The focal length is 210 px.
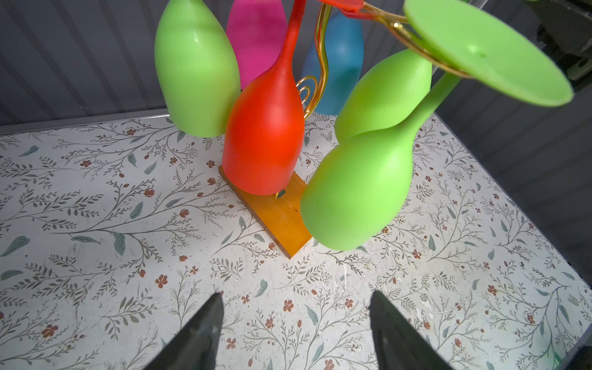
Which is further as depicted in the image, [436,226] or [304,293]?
[436,226]

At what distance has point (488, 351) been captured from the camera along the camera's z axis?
357 millimetres

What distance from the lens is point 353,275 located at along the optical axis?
37.5cm

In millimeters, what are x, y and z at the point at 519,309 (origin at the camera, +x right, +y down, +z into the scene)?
(438, 230, 406)

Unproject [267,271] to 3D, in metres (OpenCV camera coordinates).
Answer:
(-0.048, 0.137, 0.350)

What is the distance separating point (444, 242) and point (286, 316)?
366mm

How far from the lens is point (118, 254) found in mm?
319

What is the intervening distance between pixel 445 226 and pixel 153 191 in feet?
2.00

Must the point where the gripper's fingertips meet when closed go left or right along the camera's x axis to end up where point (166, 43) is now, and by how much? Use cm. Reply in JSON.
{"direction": "left", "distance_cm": 10.5}

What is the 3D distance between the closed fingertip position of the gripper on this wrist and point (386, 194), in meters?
0.09

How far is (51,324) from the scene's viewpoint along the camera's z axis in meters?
0.27

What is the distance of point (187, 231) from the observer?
1.163 feet

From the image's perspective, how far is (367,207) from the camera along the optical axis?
0.500 ft

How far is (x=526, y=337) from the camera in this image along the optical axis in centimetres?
38.1

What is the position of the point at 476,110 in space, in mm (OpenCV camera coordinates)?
(562, -215, 643)

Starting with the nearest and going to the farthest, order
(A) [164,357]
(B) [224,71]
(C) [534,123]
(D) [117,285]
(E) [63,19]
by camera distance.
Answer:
(A) [164,357] < (B) [224,71] < (D) [117,285] < (E) [63,19] < (C) [534,123]

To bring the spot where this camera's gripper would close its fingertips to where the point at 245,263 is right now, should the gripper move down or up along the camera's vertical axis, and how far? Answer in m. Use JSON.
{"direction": "down", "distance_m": 0.073}

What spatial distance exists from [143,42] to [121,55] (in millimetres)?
49

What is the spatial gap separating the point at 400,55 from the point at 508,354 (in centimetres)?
50.4

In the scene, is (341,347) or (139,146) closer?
(341,347)

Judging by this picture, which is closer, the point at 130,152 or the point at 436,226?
the point at 130,152

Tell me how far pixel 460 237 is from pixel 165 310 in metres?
0.58

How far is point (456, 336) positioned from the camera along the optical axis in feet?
1.18

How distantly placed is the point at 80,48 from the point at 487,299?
33.99 inches

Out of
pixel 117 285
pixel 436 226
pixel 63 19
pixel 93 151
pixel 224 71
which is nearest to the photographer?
pixel 224 71

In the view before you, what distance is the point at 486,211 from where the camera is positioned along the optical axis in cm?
51.5

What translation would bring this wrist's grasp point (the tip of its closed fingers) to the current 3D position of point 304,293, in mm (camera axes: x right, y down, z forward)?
(15, 118, 250)
